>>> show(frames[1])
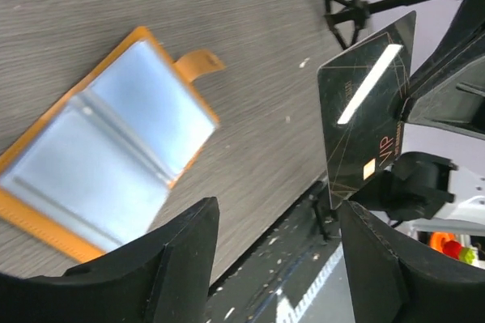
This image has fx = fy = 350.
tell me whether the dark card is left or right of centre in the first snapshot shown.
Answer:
right
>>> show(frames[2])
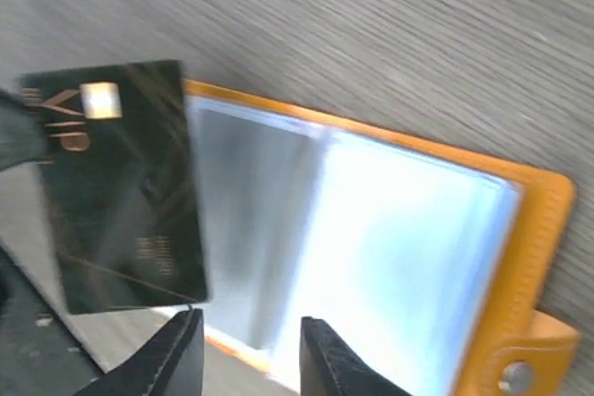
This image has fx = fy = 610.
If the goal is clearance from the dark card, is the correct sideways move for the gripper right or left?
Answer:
right
